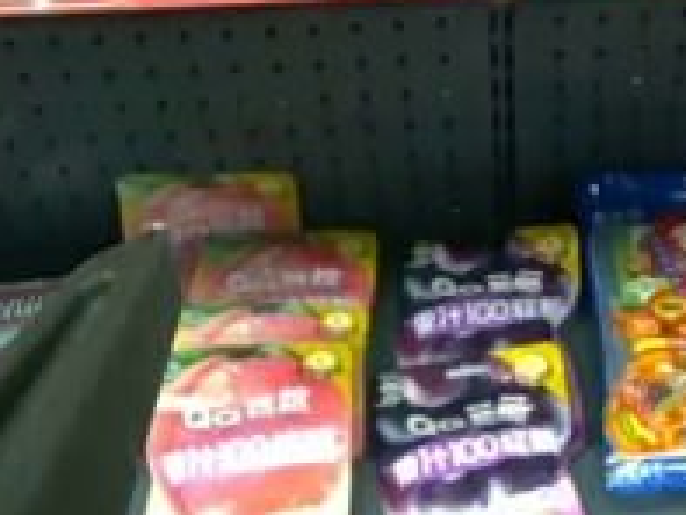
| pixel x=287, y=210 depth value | 0.783 meters. |
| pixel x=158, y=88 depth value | 0.751 meters. |
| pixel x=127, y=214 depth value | 0.794 meters. |
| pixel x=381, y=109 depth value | 0.739 meters. |
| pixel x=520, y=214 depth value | 0.779 meters. |
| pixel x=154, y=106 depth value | 0.759 meters. |
